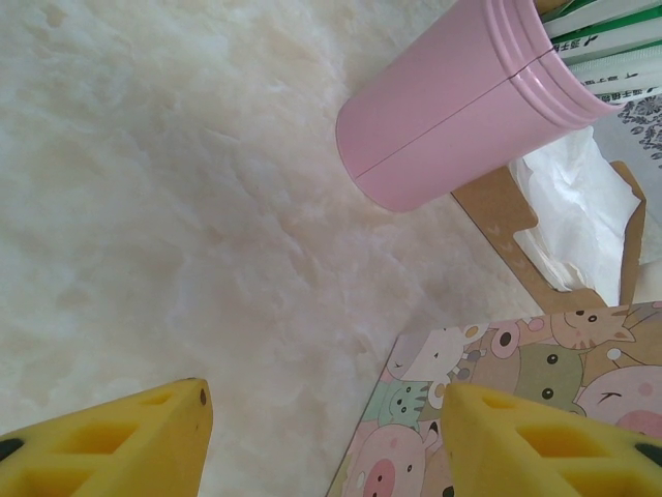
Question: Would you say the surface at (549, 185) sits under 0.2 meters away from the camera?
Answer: no

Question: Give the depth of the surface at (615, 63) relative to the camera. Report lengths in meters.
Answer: approx. 0.180 meters

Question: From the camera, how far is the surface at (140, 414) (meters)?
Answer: approx. 0.073 meters

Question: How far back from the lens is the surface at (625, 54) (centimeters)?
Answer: approx. 17.8 centimeters

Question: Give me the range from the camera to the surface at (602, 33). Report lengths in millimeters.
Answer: approx. 170 millimeters

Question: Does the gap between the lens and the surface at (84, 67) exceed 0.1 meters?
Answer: yes

